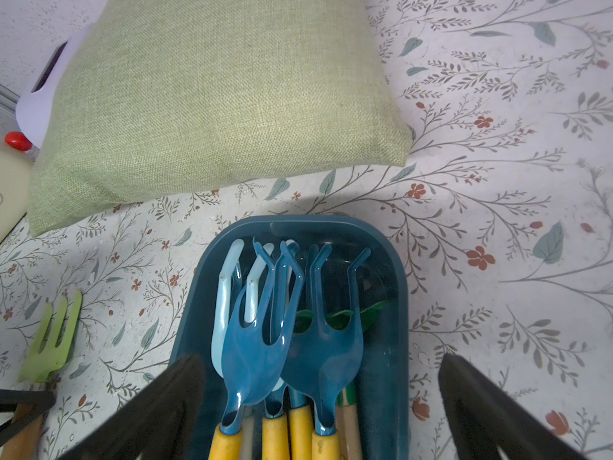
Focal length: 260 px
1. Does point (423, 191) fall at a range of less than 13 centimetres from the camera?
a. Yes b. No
b
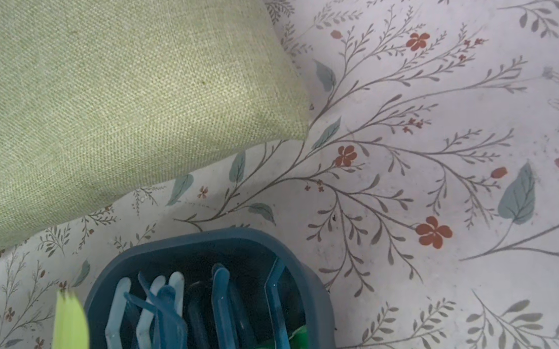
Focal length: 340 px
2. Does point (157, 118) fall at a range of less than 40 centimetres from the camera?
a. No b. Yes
b
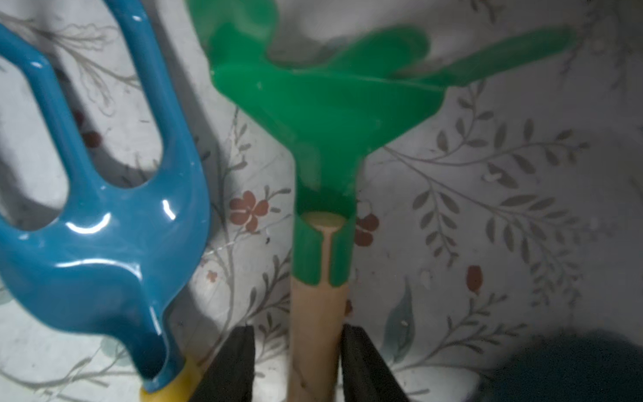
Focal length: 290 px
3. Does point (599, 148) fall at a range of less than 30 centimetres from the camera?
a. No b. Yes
b
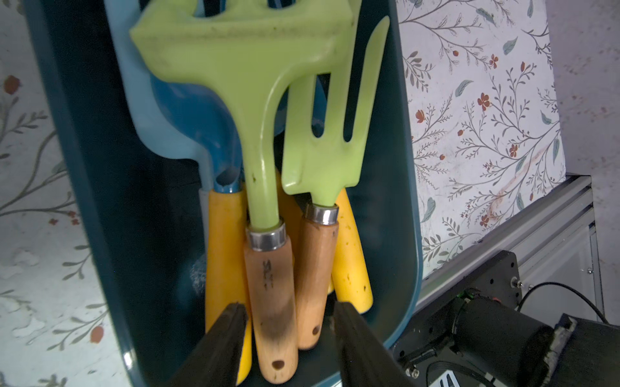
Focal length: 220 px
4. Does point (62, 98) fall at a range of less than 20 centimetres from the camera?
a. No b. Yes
b
